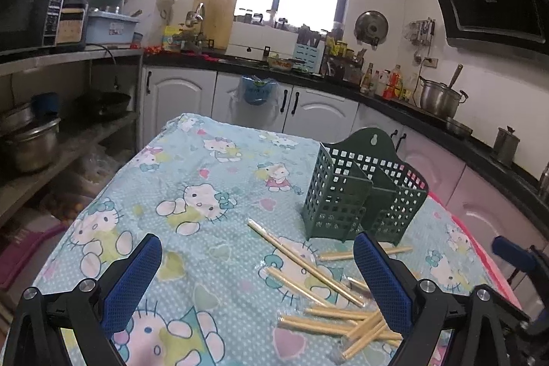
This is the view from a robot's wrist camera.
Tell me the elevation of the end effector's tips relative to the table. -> 0.120 meters
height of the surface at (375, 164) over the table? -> 0.100 meters
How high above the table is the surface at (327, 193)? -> 0.074 meters
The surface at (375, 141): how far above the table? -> 0.138 meters
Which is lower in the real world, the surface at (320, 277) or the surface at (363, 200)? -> the surface at (320, 277)
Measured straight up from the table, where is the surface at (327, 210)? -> 0.048 meters
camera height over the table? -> 0.210 meters
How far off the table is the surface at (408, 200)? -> 0.081 meters
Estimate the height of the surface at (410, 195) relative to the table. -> 0.090 meters
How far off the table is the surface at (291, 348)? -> 0.000 meters
